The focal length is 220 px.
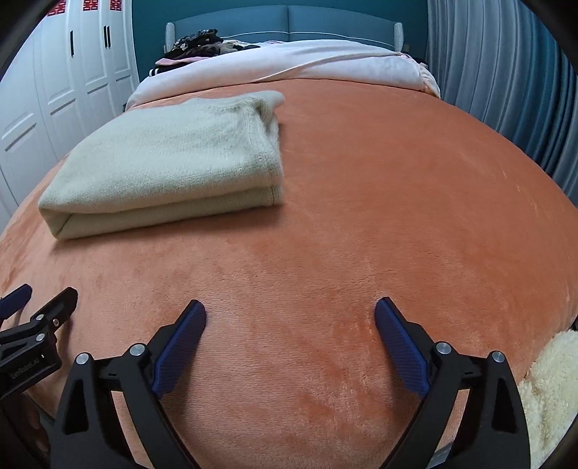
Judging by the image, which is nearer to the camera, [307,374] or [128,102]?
[307,374]

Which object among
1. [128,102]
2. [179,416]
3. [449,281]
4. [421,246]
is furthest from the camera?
[128,102]

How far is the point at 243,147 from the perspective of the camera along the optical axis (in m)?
0.141

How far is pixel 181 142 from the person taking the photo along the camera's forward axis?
0.152 m

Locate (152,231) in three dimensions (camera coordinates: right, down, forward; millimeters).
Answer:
(-107, -11, 149)

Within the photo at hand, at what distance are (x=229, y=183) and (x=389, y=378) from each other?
5.73 inches

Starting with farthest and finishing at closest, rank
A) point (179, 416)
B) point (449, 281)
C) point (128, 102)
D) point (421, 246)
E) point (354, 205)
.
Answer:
point (128, 102)
point (354, 205)
point (421, 246)
point (449, 281)
point (179, 416)

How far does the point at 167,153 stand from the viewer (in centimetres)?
14.3

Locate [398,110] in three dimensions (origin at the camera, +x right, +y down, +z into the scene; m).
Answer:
(0.265, -0.333, 0.435)

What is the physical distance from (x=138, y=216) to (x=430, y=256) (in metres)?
0.218

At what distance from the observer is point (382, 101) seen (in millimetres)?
491

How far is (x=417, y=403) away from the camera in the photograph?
0.246 feet

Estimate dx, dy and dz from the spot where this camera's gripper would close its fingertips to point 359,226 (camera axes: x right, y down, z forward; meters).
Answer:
(0.047, -0.050, 0.024)

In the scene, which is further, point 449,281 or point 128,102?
point 128,102

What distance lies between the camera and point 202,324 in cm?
10.3

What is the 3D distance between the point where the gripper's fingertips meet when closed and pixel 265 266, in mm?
29

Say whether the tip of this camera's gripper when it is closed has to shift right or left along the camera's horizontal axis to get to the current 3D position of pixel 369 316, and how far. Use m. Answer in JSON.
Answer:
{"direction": "right", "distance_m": 0.040}

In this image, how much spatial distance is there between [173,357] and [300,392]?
0.185 feet

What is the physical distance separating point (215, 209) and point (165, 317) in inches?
3.29

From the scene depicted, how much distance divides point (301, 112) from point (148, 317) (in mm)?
384

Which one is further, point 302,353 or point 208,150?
point 208,150

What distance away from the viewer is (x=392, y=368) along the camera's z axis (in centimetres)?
8.9

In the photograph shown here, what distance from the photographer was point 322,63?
0.767m

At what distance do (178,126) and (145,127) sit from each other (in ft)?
0.135

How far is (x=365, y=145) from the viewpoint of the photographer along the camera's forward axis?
0.825 feet

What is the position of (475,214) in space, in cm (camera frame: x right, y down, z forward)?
(18.5, -3.1, 16.7)

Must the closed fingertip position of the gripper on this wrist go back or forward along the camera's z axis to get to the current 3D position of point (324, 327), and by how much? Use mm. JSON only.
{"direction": "back", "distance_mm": 24}
